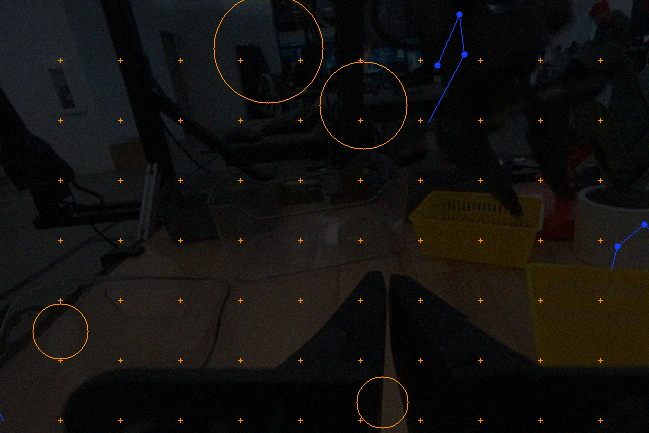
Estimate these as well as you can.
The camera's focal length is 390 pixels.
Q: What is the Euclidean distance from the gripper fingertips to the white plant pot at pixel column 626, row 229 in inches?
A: 16.5 inches
